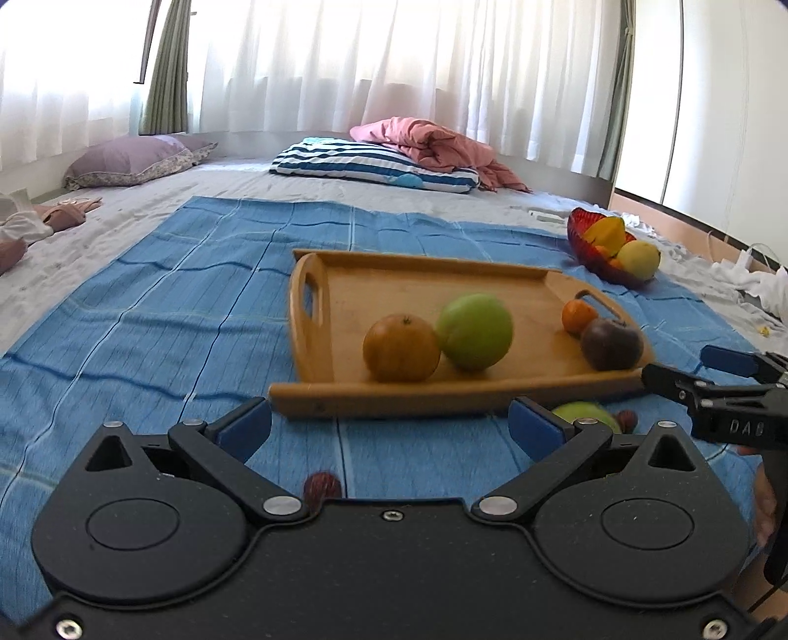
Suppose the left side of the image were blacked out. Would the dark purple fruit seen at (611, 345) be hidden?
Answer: no
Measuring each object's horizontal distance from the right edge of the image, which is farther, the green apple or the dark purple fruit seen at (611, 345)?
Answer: the green apple
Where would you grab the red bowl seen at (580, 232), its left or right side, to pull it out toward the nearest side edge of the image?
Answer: right
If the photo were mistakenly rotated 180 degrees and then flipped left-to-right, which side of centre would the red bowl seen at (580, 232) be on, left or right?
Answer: right
